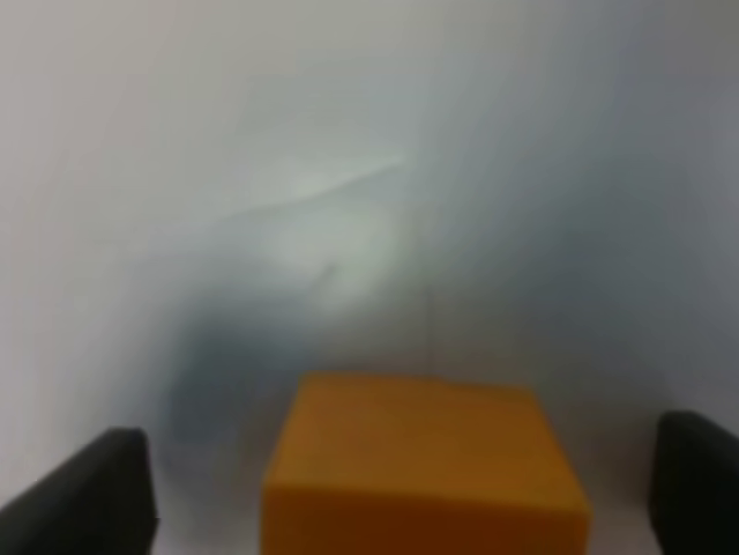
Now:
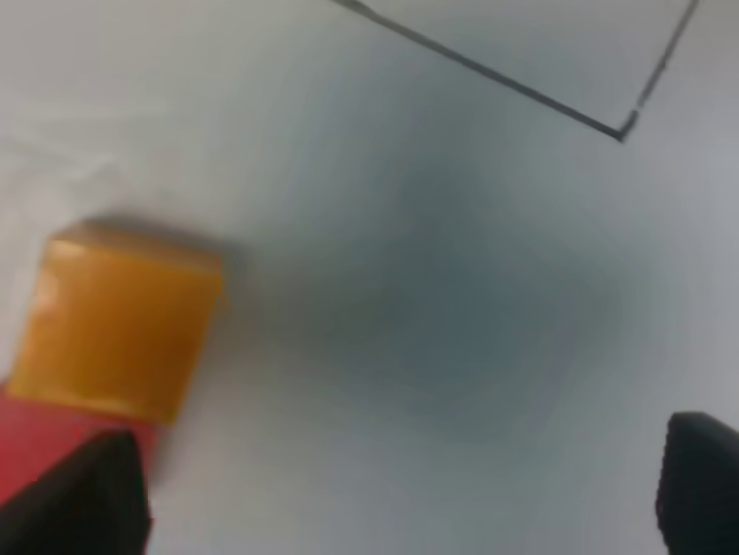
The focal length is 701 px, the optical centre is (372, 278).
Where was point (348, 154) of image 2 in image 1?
[699, 146]
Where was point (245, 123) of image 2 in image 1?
[498, 133]
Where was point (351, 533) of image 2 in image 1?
out of view
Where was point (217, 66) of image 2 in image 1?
[436, 45]
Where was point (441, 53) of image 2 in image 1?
out of view
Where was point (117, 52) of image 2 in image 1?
[271, 64]
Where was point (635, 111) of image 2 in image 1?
out of view
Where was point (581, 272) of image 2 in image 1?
out of view
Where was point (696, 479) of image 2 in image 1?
on the gripper
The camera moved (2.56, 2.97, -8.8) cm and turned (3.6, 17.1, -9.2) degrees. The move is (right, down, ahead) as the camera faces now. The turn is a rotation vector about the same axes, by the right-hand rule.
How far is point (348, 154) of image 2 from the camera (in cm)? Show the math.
Match in image 1: (699, 146)
Lens distortion: small
With the camera's turn undone = (699, 146) rotated by (-3.6, -17.1, 9.2) degrees = (480, 234)
Parallax in x = 480 − 348 = 132 px
Pixels from centre = 480 − 372 = 108 px
Depth = (focal length × move right − pixels from centre × move ahead) / parallax = (701 × 2.56 − 108 × (-8.8)) / 132 = (1794.56 − (-950.4)) / 132 = 2744.96 / 132 = 20.8 cm
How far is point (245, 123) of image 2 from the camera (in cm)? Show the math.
Match in image 1: (498, 133)
Lens distortion: small
With the camera's turn undone = (498, 133) rotated by (-3.6, -17.1, 9.2) degrees = (305, 185)
Parallax in y = 185 − 123 = 62 px
Pixels from centre = 185 − 278 = -93 px
Depth = (focal length × move down − pixels from centre × move ahead) / parallax = (701 × 2.97 − (-93) × (-8.8)) / 62 = (2081.97 − 818.4) / 62 = 1263.57 / 62 = 20.4 cm
